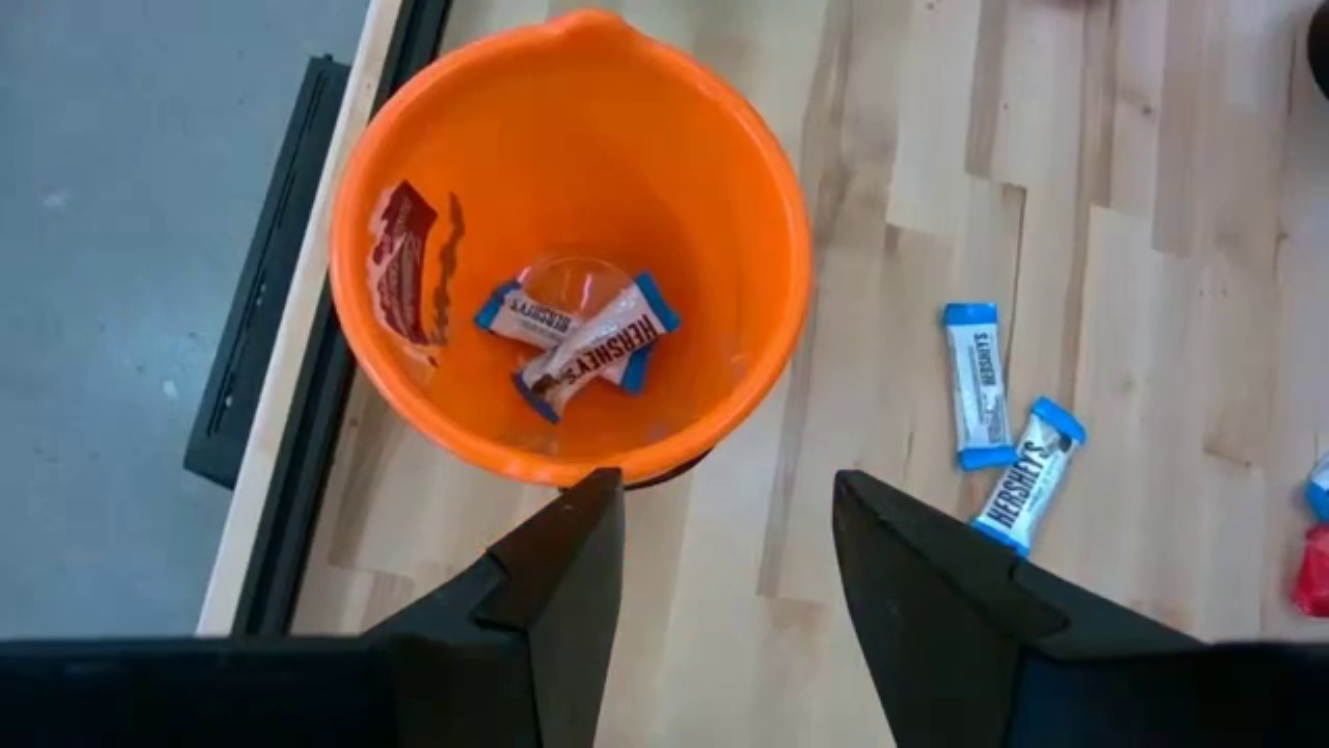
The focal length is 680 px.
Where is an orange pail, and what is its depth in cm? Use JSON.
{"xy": [570, 144], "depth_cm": 29.6}
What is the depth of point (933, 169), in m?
0.406
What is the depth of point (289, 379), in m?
0.334
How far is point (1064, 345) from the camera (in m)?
0.403
